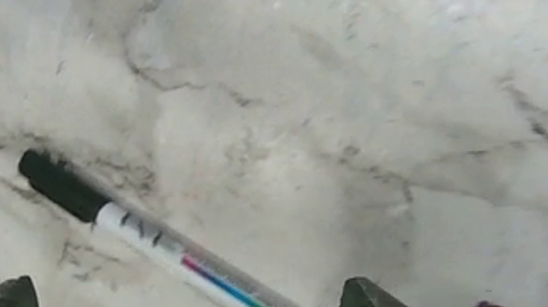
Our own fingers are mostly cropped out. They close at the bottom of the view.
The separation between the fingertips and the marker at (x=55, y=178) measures 5in.
